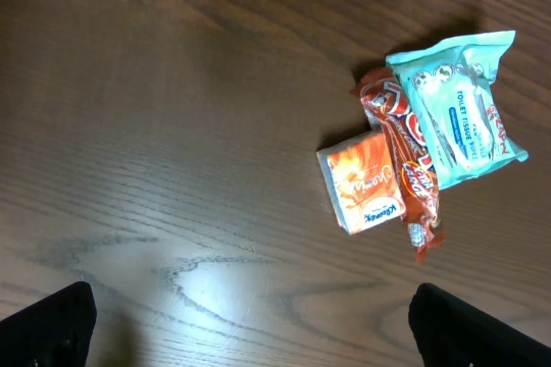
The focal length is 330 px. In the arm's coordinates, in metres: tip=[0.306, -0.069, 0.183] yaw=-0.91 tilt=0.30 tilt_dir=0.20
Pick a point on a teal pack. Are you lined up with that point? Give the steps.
Teal pack: at (445, 72)
Where the gripper would land: (220, 180)
Error right in the picture ≈ 0.171 m
Error up in the picture ≈ 0.088 m
Picture right, in the arm's axes = (cos(yaw), sin(yaw)) = (cos(-0.91), sin(-0.91)) = (0.614, -0.790)
Picture up, in the arm's axes = (-sin(yaw), cos(yaw)) = (0.790, 0.614)
Move = error right · picture right + error up · picture up = 0.171 · (0.614, -0.790) + 0.088 · (0.790, 0.614) = (0.175, -0.081) m
Goal = tip + move = (0.306, -0.069) + (0.175, -0.081) = (0.481, -0.150) m
Distance to move = √(0.175² + (-0.081)²) = 0.193 m
Lined up (within 0.02 m)? 0.193 ≥ 0.02, so no
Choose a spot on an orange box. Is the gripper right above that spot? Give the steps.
Orange box: at (356, 163)
Where the gripper would land: (220, 180)
Error right in the picture ≈ 0.105 m
Error up in the picture ≈ 0.018 m
Picture right, in the arm's axes = (cos(yaw), sin(yaw)) = (cos(-0.91), sin(-0.91)) = (0.614, -0.790)
Picture up, in the arm's axes = (-sin(yaw), cos(yaw)) = (0.790, 0.614)
Move = error right · picture right + error up · picture up = 0.105 · (0.614, -0.790) + 0.018 · (0.790, 0.614) = (0.079, -0.072) m
Goal = tip + move = (0.306, -0.069) + (0.079, -0.072) = (0.385, -0.141) m
Distance to move = √(0.079² + (-0.072)²) = 0.107 m
Lined up (within 0.02 m)? 0.107 ≥ 0.02, so no
